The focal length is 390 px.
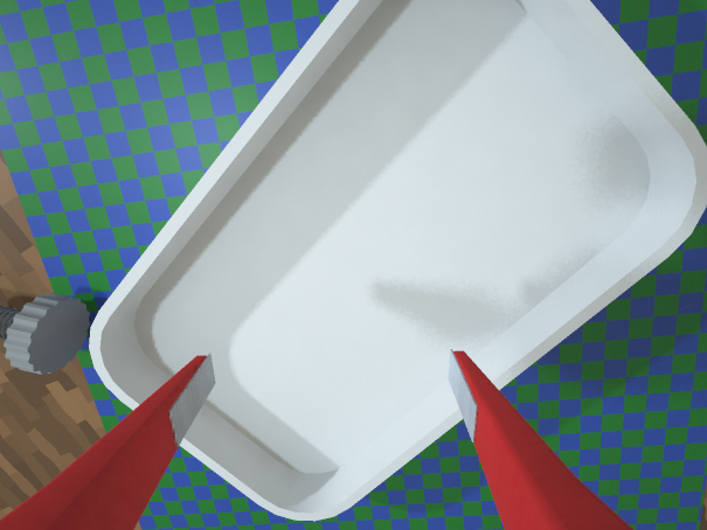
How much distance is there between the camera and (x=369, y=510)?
291 millimetres

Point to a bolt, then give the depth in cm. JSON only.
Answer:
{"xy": [39, 332], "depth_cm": 22.3}

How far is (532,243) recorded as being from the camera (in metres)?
0.223

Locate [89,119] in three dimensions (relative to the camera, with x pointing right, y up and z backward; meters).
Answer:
(-0.153, 0.085, -0.227)

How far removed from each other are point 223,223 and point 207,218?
0.034ft

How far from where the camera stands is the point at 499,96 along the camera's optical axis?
203 millimetres

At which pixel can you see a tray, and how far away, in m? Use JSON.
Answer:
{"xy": [403, 232], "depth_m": 0.227}

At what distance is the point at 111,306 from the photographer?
22.0cm

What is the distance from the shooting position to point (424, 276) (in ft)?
0.765

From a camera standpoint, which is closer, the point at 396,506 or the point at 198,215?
the point at 198,215

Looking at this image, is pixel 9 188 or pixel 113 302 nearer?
pixel 113 302

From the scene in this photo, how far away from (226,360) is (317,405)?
6.9cm

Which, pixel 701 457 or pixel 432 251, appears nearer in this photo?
pixel 432 251

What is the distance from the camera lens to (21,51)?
8.64 inches

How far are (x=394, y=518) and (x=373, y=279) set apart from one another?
0.631ft

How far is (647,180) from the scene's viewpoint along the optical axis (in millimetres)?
208

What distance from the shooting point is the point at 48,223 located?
0.810ft

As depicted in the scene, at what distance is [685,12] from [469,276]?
166mm

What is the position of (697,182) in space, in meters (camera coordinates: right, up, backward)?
(0.159, 0.038, -0.177)
